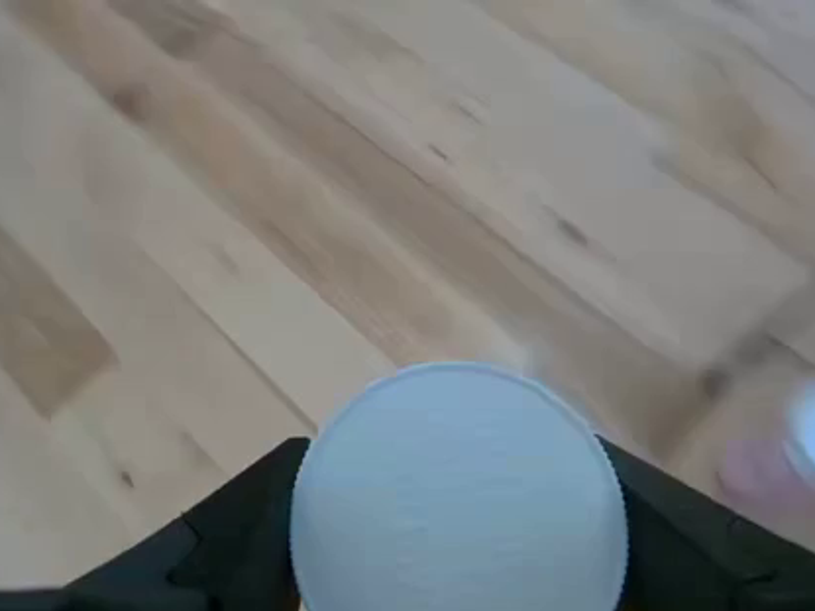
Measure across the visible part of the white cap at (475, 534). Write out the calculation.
Physical size ≈ 4.3 cm
Edges: (291, 534), (625, 534)
Size in pixels = 625 - 291 = 334 px
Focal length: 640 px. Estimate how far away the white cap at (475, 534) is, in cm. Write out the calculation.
Depth = focal length × physical size / size in pixels = 640 × 4.3 / 334 = 8.2 cm
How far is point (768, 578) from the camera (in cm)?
6.1
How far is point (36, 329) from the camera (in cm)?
32.0
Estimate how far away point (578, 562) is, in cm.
7.9
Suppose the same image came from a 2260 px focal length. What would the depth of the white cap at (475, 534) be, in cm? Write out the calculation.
Depth = focal length × physical size / size in pixels = 2260 × 4.3 / 334 = 29.1 cm
